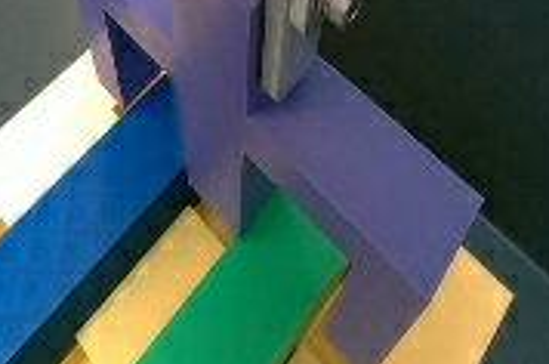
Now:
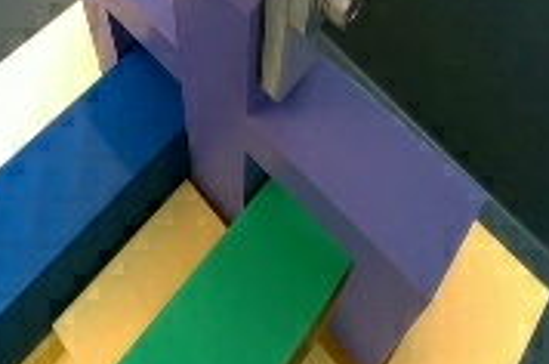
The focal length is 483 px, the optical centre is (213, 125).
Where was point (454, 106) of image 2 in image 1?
[437, 125]
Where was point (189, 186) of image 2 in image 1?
[191, 211]
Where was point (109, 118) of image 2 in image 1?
[122, 159]
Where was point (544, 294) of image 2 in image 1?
[508, 297]
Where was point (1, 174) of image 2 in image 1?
[32, 211]
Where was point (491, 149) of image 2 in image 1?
[472, 163]
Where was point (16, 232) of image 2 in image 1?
[46, 261]
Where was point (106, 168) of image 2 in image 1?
[120, 202]
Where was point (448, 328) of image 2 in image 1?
[421, 330]
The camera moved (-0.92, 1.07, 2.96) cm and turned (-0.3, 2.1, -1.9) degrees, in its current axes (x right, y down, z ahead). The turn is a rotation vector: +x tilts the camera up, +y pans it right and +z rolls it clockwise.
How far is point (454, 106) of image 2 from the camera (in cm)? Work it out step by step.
In image 1: (437, 125)
Lens distortion: small
Without the rotation = (437, 125) rotated by (0.3, -2.1, 1.9) degrees = (416, 130)
Shift in x = 416 - 454 = -38 px
Pixels from centre = 416 - 213 = 203 px
Depth = (focal length × move right - pixels from centre × move ahead) / shift = (483 × (-0.92) - 203 × 2.96) / (-38) = (-444.36 - 600.88) / (-38) = -1045.24 / (-38) = 27.5 cm
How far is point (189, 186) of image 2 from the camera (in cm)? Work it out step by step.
In image 1: (191, 211)
Lens distortion: small, but non-square pixels can throw off triangulation
Depth ≈ 20.7 cm
